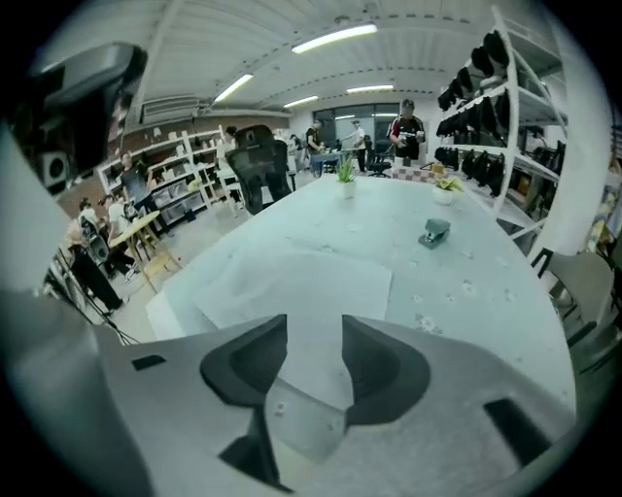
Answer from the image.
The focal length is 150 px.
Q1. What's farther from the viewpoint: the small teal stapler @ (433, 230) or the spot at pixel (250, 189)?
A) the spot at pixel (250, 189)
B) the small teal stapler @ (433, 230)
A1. A

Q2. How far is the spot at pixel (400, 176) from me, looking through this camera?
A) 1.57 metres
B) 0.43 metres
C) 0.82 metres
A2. A

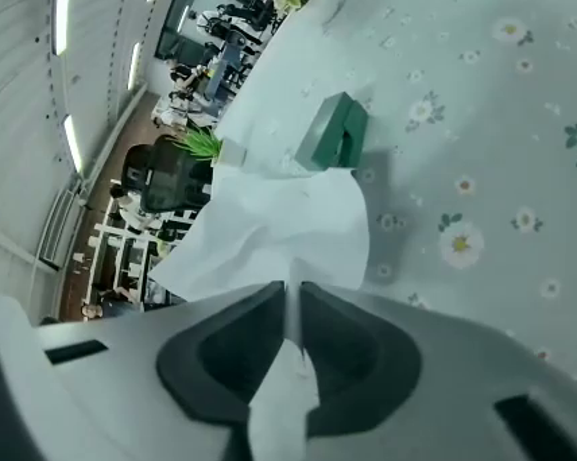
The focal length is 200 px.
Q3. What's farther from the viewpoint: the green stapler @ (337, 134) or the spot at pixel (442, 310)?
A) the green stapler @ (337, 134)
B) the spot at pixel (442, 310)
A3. A

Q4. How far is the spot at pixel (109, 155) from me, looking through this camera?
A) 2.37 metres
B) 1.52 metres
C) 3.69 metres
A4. C

